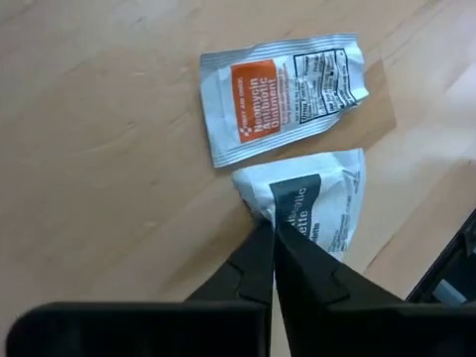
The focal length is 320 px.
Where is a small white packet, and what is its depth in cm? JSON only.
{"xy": [282, 87], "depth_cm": 9.5}
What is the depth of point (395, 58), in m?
0.122
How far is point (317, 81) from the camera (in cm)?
10.2
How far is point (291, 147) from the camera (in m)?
0.106
